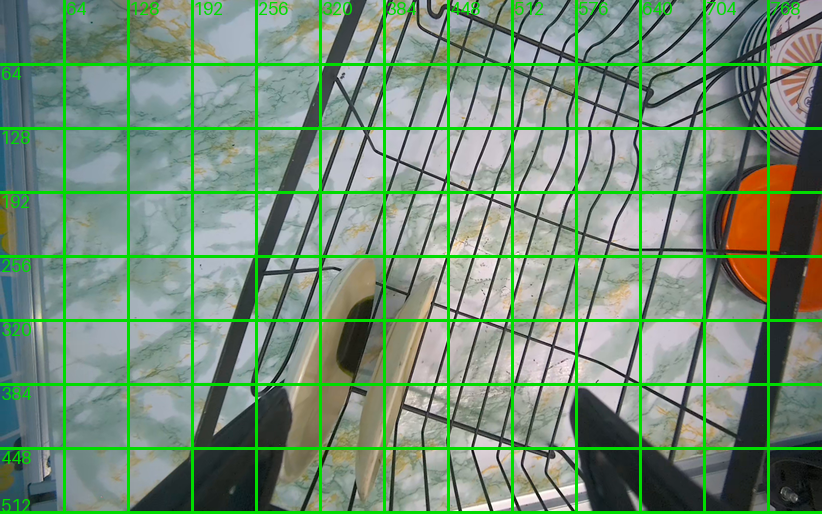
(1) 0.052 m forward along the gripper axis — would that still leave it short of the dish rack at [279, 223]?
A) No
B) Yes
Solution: B) Yes
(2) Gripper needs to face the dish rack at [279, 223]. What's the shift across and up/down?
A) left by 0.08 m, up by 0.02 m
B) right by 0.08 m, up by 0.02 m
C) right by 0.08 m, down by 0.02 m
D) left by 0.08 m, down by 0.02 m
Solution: A) left by 0.08 m, up by 0.02 m
